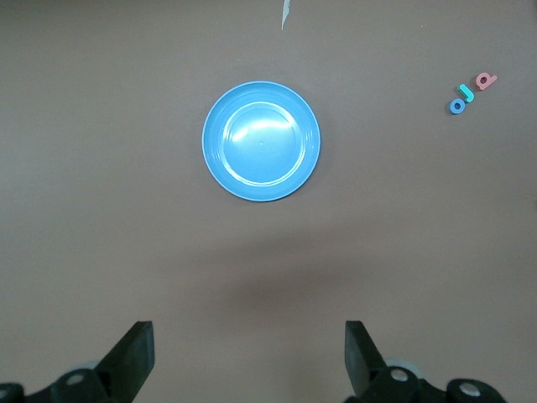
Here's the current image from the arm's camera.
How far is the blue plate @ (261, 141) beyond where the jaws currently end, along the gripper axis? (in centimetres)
Along where the gripper points, the separation between its tips and the blue plate @ (261, 141) is 40.8cm.

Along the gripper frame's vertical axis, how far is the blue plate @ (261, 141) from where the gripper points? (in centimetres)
Aligning the fingers with the blue plate @ (261, 141), as seen in the wrist camera, takes a vertical move of 13.6cm up.

